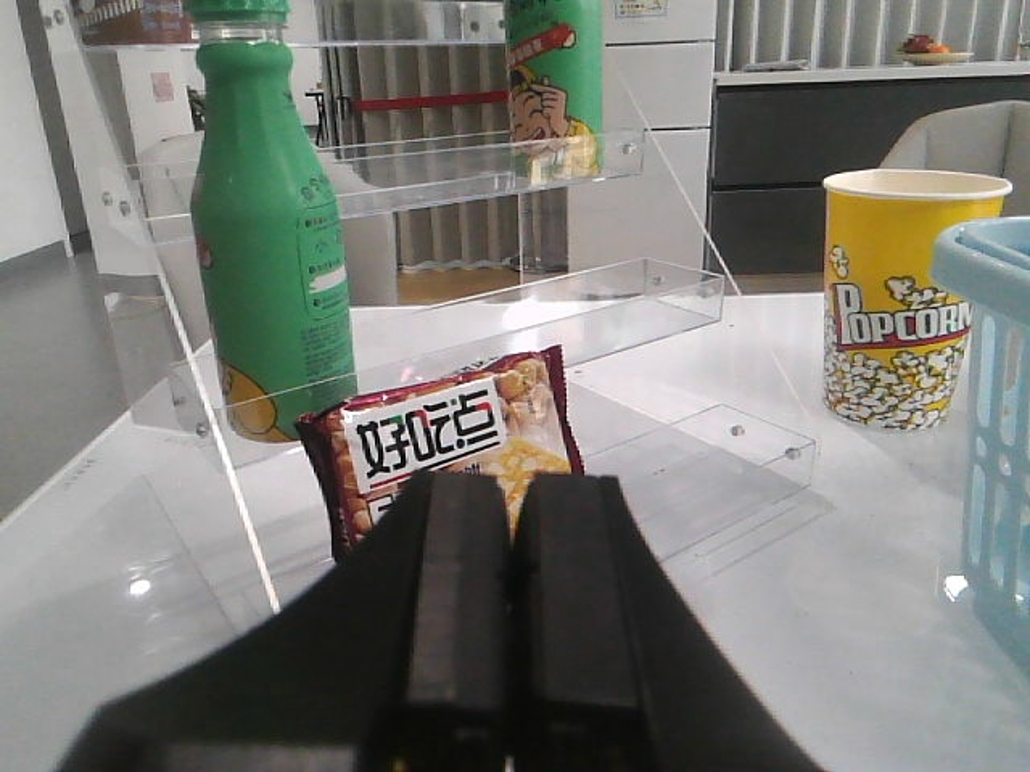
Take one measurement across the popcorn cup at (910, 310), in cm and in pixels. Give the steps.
Real span ~ 19.6 cm
Edge pixels: (905, 430), (918, 171)
Span in the image = sqrt((918 - 905)**2 + (430 - 171)**2) = 259 px
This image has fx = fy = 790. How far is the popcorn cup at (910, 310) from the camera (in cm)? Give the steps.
Depth = focal length * real span / span in the image = 790 * 19.6 / 259 = 59.8 cm
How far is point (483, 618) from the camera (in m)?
0.082
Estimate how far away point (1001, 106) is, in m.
1.566
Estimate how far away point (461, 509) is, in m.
0.103
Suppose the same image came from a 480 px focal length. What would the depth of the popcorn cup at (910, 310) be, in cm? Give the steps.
Depth = focal length * real span / span in the image = 480 * 19.6 / 259 = 36.3 cm
